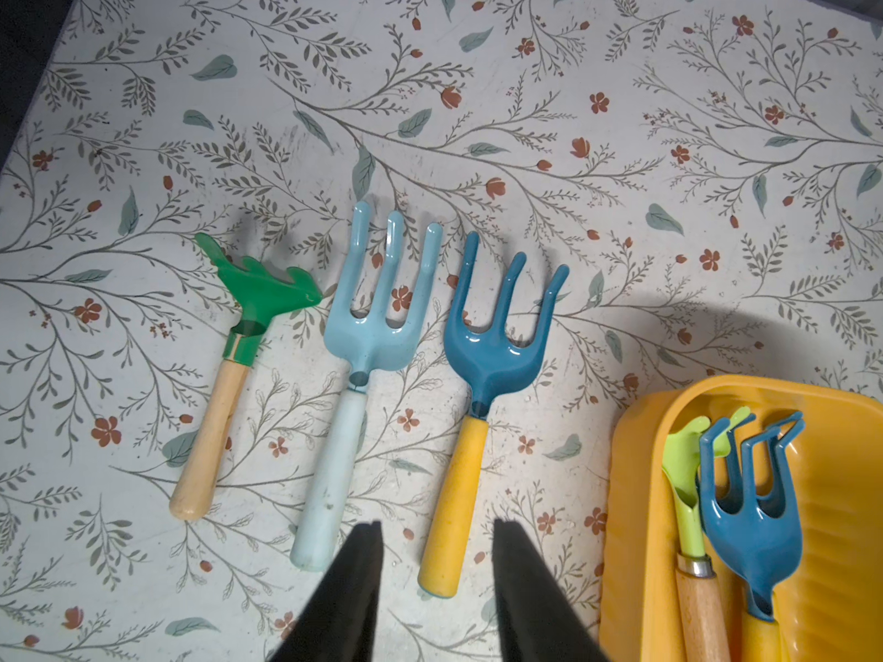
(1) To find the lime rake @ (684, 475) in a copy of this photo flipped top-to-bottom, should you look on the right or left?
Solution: Right
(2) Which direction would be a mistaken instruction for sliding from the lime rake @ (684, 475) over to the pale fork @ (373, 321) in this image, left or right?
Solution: Right
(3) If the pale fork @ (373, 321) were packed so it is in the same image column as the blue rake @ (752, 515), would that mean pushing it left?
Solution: No
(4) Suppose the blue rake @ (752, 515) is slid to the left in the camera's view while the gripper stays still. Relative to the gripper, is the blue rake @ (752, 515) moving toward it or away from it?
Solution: Toward it
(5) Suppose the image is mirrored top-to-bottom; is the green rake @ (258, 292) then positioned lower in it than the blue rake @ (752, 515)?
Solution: Yes
